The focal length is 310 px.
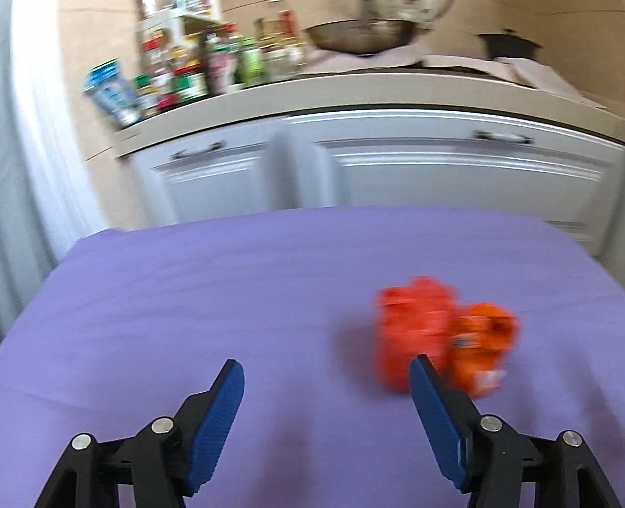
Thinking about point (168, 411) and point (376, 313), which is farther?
point (376, 313)

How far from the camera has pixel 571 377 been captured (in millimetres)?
138

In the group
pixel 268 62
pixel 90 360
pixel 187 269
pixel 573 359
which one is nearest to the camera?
pixel 573 359

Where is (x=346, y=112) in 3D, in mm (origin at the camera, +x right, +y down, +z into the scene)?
(55, -244, 478)

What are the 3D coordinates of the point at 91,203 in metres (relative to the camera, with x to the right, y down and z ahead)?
(-0.451, -0.117, 0.493)

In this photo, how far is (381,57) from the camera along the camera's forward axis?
22.76 inches

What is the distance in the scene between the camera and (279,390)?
17.9 centimetres

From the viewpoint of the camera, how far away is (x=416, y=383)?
0.335 feet

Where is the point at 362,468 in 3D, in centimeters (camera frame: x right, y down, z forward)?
(2.5, 11.2, 12.8)

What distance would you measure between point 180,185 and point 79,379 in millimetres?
509

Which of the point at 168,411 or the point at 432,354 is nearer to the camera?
the point at 432,354

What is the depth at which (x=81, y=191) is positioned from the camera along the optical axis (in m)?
0.46

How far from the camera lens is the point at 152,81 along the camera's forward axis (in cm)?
53.0

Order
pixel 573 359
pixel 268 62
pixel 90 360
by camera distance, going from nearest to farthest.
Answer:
pixel 573 359, pixel 90 360, pixel 268 62

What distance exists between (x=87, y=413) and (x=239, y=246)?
0.23 meters

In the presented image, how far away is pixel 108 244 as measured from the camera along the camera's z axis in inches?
15.61

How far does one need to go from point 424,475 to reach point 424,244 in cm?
22.1

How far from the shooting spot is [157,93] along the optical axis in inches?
21.57

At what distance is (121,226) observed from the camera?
0.60m

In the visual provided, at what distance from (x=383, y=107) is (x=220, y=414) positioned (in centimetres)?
53.1

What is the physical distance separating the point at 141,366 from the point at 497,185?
2.016ft

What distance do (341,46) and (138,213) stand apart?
2.103 ft

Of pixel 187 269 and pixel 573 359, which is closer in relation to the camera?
pixel 573 359
